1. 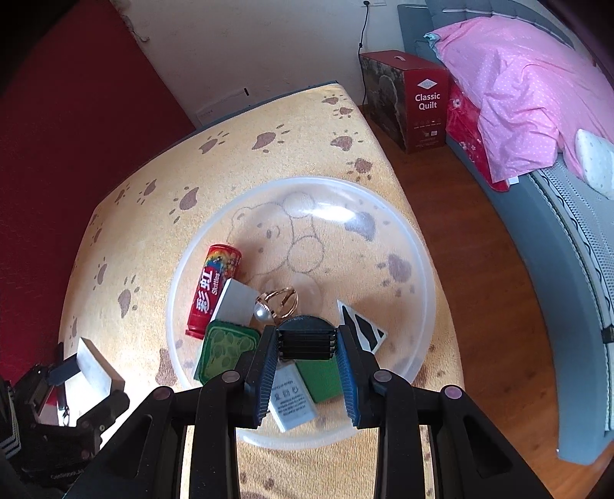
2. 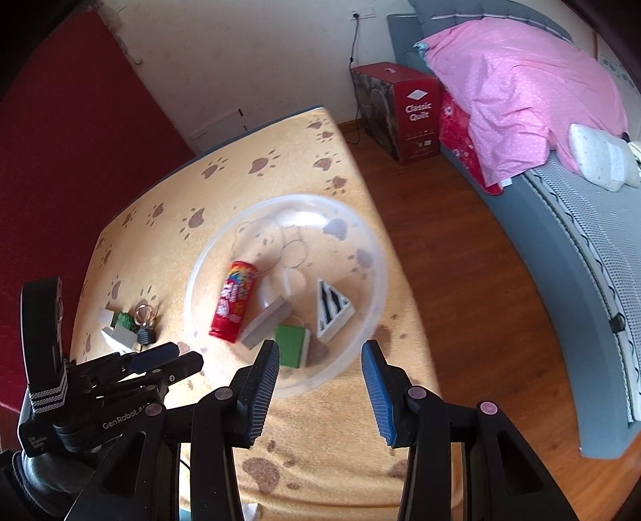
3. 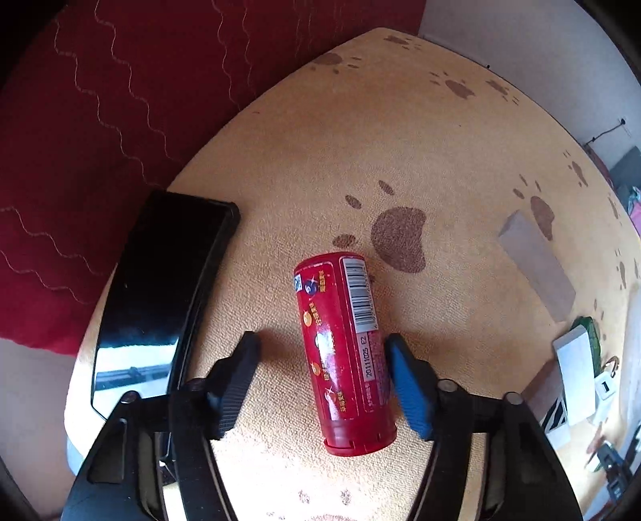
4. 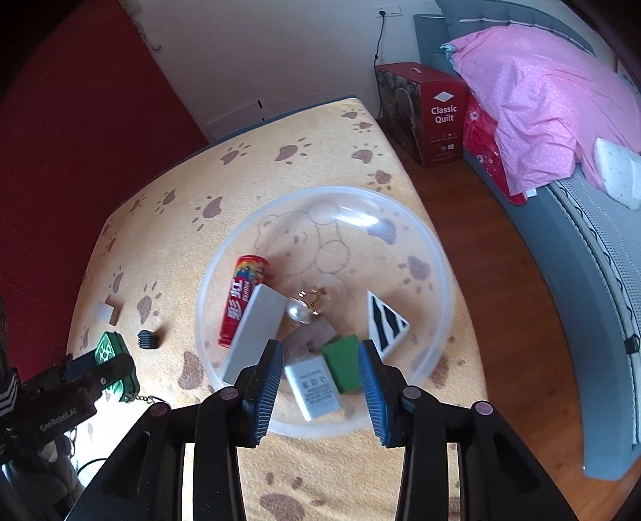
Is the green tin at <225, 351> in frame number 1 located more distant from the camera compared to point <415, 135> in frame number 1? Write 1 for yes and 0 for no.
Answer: 0
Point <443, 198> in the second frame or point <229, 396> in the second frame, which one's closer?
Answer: Point <229, 396> in the second frame
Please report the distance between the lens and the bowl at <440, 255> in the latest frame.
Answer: 178 mm
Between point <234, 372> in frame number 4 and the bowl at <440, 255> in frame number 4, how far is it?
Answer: 185 mm
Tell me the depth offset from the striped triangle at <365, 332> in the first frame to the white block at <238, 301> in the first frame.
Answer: 42 mm
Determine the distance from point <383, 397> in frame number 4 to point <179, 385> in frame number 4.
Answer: 243 mm
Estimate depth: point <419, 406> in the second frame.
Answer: 70 mm
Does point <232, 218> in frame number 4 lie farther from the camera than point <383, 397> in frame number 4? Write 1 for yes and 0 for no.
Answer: 1
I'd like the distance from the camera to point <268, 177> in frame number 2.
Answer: 369 mm
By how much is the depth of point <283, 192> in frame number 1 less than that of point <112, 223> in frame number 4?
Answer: 256 mm
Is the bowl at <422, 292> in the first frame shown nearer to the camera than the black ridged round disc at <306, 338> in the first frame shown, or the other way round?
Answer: The black ridged round disc
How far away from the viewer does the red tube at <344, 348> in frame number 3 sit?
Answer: 96 mm
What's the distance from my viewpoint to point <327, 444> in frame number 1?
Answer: 120 mm
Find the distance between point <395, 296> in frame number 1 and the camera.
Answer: 179 mm
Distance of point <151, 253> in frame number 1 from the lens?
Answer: 288 mm
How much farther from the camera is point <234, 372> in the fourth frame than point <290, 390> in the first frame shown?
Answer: 32 mm
